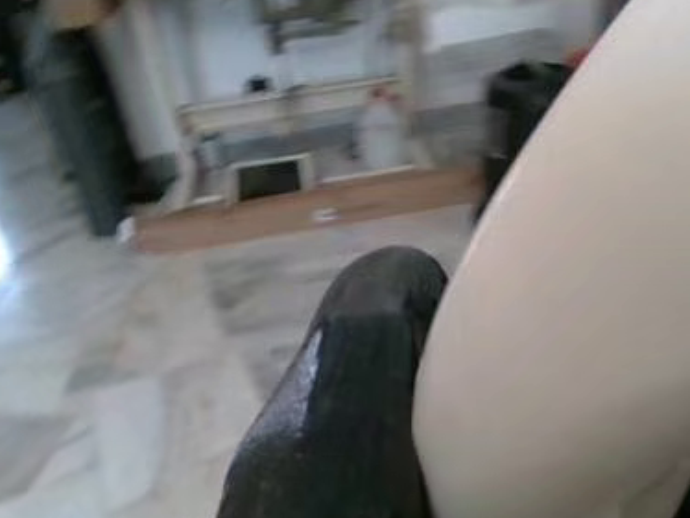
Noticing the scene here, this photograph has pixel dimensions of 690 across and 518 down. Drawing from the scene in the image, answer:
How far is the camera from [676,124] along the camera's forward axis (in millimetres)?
54

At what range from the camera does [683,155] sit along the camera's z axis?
0.177 feet

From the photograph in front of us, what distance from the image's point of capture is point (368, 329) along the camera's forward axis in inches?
2.66

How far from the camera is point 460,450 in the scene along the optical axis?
0.190 feet

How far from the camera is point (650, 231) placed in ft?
0.18

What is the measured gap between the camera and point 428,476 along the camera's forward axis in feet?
0.20

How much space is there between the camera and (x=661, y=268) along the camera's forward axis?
56 mm
